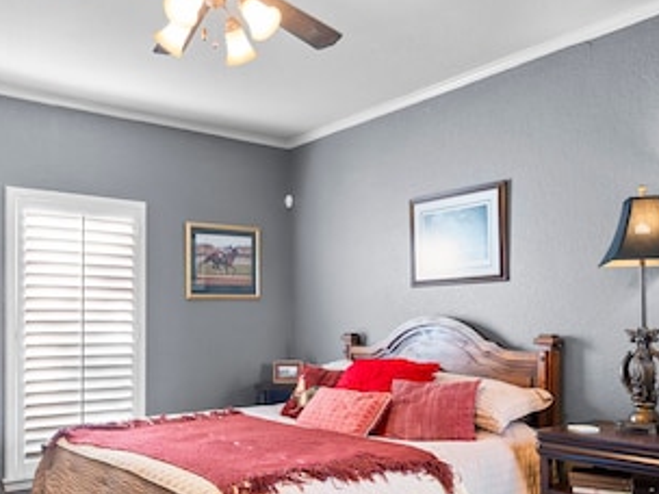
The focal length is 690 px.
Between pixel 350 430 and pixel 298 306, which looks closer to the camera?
pixel 350 430

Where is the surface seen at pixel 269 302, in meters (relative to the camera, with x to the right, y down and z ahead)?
(-0.51, 0.47, 5.72)

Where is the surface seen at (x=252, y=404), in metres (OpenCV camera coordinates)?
(-0.63, 1.29, 5.47)

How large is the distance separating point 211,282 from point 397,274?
1456 millimetres

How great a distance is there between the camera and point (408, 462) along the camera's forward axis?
2.90 m

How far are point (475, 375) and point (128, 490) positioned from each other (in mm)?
2240

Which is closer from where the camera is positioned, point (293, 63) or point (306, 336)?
point (293, 63)

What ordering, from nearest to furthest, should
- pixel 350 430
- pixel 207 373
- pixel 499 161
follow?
pixel 350 430 → pixel 499 161 → pixel 207 373

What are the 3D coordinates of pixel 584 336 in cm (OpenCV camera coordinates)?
(136, 50, 383)

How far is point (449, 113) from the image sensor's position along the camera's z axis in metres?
4.71

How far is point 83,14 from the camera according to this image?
352 centimetres

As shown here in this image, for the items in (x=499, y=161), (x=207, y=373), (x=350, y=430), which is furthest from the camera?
(x=207, y=373)

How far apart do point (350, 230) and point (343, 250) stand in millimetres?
161

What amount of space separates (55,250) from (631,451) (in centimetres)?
361

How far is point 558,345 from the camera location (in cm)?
390

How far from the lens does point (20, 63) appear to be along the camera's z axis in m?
4.12

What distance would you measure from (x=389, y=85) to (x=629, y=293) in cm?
204

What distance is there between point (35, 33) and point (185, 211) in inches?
72.6

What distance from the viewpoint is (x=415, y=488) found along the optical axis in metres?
2.82

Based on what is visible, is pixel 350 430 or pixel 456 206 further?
pixel 456 206

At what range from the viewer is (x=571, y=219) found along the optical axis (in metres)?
3.98

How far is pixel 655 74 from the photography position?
12.1 ft

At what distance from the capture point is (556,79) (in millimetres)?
4133
